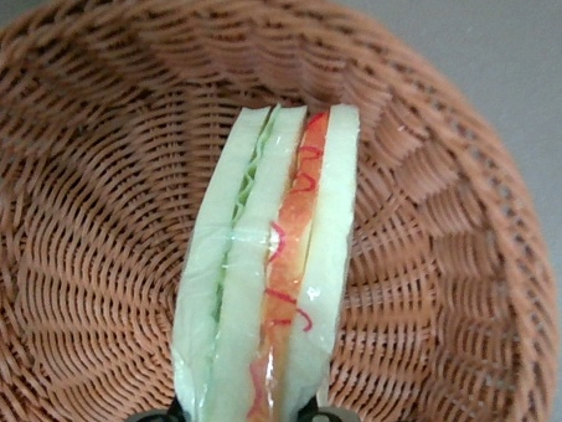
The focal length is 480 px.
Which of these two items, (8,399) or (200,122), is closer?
(200,122)

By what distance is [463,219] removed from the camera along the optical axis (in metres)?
0.188

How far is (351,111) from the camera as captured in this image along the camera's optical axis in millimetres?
186

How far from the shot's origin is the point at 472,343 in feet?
0.668

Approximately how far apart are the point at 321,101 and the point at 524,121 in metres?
0.097

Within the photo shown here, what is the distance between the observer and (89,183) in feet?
0.788

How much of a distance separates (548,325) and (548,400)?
1.17 inches

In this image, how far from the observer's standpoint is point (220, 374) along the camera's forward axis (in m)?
0.132

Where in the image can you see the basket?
(49,216)

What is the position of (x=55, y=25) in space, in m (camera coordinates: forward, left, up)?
(0.186, 0.085, 0.070)

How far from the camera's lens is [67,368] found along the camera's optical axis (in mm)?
260

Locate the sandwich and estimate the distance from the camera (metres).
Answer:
(273,300), 0.142 metres

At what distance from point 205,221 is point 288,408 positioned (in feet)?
0.213

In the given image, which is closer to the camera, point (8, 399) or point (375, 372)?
point (375, 372)

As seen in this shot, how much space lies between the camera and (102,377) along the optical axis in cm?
25.7

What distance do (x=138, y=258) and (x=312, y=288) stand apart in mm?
125

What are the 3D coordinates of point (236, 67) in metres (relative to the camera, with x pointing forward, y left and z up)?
(0.208, 0.019, 0.062)

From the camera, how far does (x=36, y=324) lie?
26.1 cm
